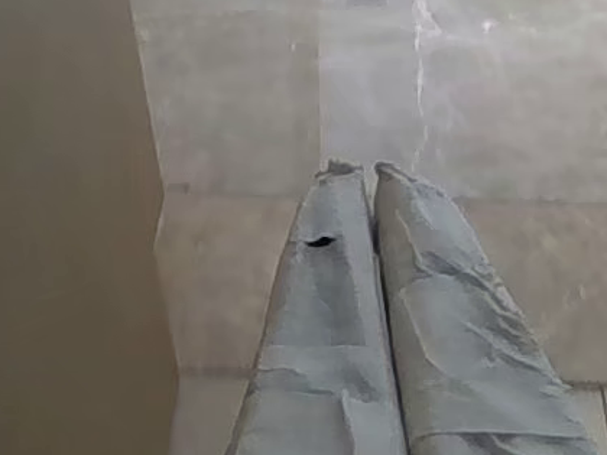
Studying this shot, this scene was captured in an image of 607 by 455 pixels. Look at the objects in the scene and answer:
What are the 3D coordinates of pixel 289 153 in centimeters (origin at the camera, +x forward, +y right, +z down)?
(113.6, -1.7, -8.7)

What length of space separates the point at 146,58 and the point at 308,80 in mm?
225

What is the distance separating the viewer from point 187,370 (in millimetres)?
916

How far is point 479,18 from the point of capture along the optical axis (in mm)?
1324

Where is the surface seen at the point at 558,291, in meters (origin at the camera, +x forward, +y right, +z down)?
(0.980, 0.264, 0.067)

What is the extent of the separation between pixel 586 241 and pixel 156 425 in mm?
509

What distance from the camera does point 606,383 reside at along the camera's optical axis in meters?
0.899

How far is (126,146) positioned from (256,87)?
552mm

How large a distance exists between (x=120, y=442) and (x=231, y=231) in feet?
1.306

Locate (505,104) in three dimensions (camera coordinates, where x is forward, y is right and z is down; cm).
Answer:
(119.0, 25.2, -15.3)

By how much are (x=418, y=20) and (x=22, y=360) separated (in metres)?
0.964

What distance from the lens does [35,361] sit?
498mm

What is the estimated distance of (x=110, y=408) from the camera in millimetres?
653

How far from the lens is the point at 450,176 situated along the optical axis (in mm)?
1107

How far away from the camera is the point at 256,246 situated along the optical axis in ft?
3.381

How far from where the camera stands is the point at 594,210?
106.1 cm

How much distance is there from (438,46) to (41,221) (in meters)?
0.872

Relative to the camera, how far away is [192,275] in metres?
1.001
